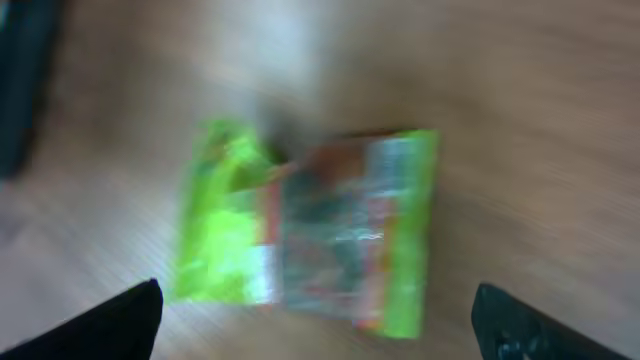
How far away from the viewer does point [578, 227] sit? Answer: 195 mm
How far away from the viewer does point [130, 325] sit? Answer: 79 mm
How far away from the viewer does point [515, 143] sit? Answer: 205 mm
